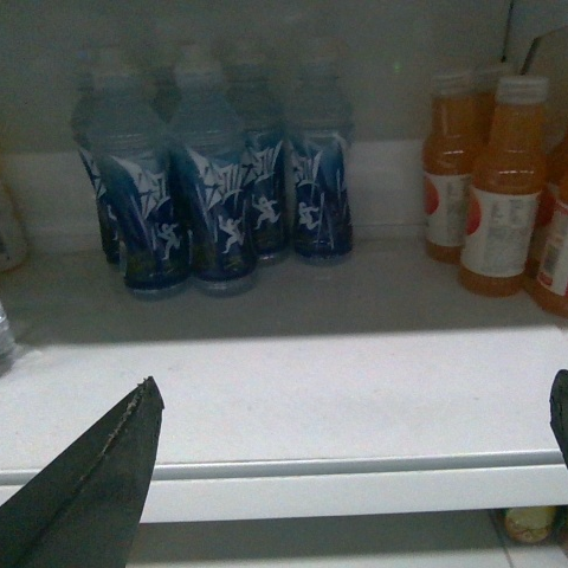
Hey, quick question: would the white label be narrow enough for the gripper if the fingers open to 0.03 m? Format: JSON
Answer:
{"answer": false}
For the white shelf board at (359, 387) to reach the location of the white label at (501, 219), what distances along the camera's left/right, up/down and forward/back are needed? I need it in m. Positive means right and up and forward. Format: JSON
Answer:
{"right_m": 0.136, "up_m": 0.140, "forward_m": 0.069}
